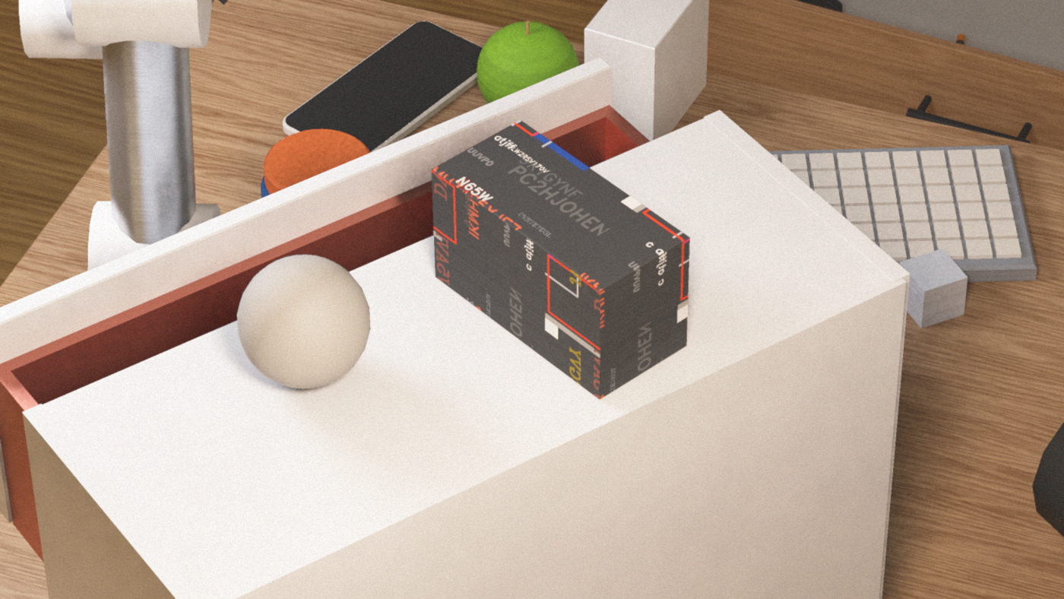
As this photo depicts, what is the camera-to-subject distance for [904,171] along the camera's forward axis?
2340mm

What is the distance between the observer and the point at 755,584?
187.0 cm

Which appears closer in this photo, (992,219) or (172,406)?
(172,406)

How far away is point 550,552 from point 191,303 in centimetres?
25.4

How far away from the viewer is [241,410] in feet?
5.651

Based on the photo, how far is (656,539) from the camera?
1.793 m

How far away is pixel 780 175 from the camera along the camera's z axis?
1858 mm

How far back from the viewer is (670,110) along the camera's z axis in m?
2.387

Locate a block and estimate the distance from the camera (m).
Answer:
(935, 288), 2.227 m

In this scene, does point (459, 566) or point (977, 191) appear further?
point (977, 191)

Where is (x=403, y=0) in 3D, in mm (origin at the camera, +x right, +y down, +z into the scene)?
(-134, -314, 3615)

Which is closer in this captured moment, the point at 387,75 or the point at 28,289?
the point at 28,289

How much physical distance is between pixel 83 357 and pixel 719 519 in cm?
34.8

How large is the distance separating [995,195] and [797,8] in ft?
3.450

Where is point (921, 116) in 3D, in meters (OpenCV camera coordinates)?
(0.375, -0.176, 3.319)

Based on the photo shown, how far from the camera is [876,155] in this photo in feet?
7.722

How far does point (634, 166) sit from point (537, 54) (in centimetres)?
51.4

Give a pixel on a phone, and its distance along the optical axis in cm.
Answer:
[393, 87], 242.8 cm

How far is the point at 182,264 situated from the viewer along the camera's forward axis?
1845 millimetres
